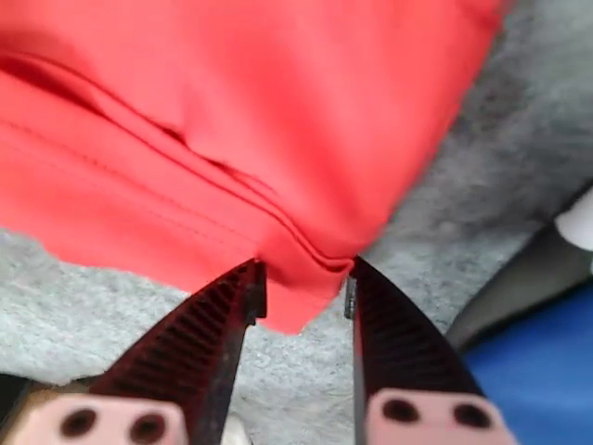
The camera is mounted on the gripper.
How far does the camera sit from the surface at x=258, y=248?
1) 3 cm 2) 14 cm 3) 5 cm 4) 8 cm
2)
Does the surface at x=531, y=30 or the surface at x=516, y=396 sit farther from the camera?
1) the surface at x=516, y=396 2) the surface at x=531, y=30
1)
What depth would a depth sensor at the camera report for the surface at x=227, y=134?
1) 21 cm 2) 39 cm 3) 11 cm 4) 6 cm
3)
Camera-to-surface at x=445, y=176 range?
1) 11 cm 2) 7 cm
1)
How far are the surface at x=516, y=396 and the surface at x=45, y=283 from each other?
1) 19 cm 2) 10 cm 3) 5 cm 4) 3 cm
1)
How far away does the surface at x=198, y=283 sit from the point where this was shot?
1) 9 cm 2) 16 cm 3) 5 cm
2)
What depth does the camera see the surface at x=45, y=283 at?
1) 19 cm 2) 40 cm
1)
